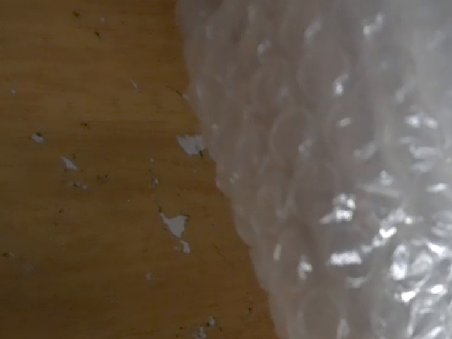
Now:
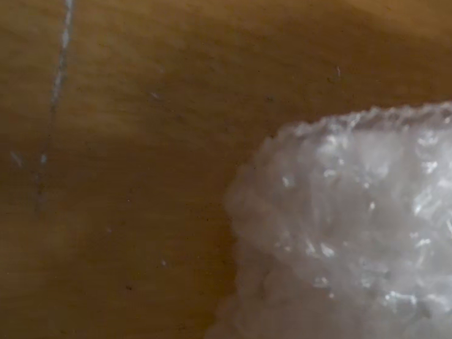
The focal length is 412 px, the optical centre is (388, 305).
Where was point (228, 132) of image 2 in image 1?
out of view
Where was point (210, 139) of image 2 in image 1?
out of view
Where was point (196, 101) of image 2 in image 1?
out of view
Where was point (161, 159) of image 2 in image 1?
out of view
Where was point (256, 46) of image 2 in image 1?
out of view
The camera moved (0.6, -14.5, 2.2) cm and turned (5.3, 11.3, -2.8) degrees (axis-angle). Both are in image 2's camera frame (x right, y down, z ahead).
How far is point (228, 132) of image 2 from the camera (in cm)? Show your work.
Match in image 1: out of view, so can't triangulate
Depth by eye ≈ 12.7 cm
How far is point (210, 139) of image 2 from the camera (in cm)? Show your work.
Match in image 1: out of view, so can't triangulate
Depth by eye ≈ 12.4 cm
